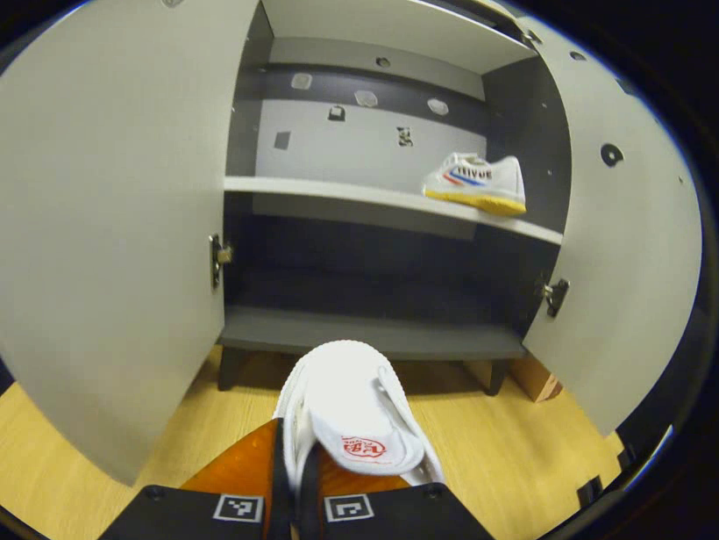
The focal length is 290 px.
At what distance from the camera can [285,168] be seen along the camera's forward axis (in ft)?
1.75

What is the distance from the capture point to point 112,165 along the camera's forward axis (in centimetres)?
9.9

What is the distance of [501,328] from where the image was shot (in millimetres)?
445

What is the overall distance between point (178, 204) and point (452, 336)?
0.39 m

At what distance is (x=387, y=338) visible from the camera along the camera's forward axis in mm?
363

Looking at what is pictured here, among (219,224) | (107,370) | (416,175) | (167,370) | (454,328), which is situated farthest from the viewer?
(416,175)

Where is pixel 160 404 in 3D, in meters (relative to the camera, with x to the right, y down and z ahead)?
(-0.160, 0.128, 0.165)

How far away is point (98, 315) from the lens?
10.1 cm

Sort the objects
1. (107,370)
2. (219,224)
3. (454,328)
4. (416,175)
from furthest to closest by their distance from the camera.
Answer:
(416,175)
(454,328)
(219,224)
(107,370)

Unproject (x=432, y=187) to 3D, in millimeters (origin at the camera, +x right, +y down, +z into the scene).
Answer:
(123, -149, 428)

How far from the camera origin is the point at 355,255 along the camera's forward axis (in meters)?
0.61

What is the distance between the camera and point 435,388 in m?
0.43

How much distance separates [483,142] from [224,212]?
23.65 inches

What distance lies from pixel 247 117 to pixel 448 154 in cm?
42.7

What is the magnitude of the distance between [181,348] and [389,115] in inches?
23.54

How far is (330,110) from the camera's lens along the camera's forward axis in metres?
0.49

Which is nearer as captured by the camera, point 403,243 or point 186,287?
point 186,287

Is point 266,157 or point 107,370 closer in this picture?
point 107,370

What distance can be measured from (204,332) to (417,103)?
632mm

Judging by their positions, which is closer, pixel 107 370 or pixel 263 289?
pixel 107 370

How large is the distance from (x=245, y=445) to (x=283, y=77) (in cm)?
65.0

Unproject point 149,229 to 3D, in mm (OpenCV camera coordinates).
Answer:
(-138, -35, 149)

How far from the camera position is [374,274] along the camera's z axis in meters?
0.60
